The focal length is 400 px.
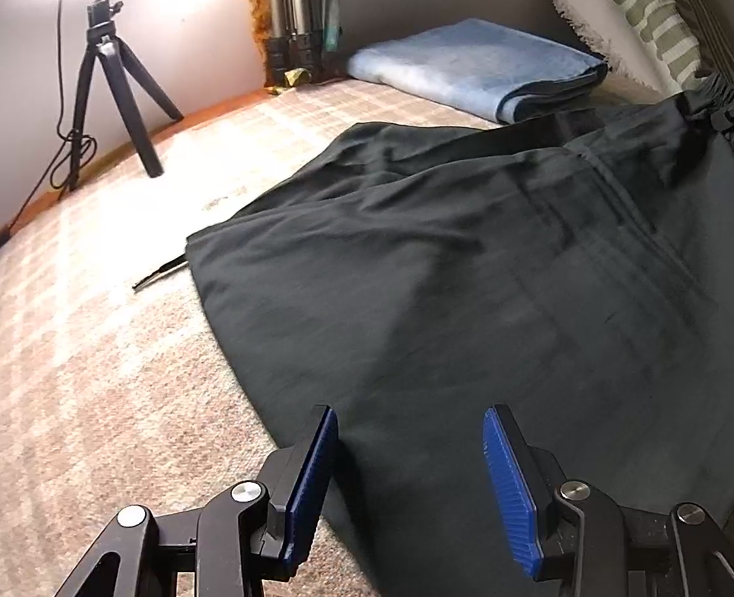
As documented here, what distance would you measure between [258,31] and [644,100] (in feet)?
1.776

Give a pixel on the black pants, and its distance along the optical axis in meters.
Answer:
(517,283), 0.180 meters

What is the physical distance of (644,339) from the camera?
0.154 metres

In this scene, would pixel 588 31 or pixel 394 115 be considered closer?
pixel 394 115

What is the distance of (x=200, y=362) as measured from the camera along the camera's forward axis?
0.176 metres

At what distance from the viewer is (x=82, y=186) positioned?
0.338m

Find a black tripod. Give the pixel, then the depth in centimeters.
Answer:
(114,78), 28.2 centimeters

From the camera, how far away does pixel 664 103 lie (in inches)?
10.28

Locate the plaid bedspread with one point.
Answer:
(27, 373)

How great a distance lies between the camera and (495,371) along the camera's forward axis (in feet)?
0.498

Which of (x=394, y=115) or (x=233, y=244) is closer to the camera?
(x=233, y=244)

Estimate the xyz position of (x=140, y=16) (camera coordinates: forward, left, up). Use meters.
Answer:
(0.319, 0.269, 0.319)

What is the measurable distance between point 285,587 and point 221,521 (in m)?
0.069

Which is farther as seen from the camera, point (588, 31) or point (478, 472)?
point (588, 31)

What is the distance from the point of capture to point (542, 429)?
134 millimetres

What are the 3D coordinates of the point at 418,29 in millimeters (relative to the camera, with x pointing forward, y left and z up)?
(537, -69, 432)

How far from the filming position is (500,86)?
341mm

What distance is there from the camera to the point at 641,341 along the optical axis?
0.504ft

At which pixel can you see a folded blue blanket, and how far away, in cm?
(471,63), 40.4 cm

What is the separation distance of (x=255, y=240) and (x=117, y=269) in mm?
114

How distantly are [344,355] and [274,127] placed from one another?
28.3 cm
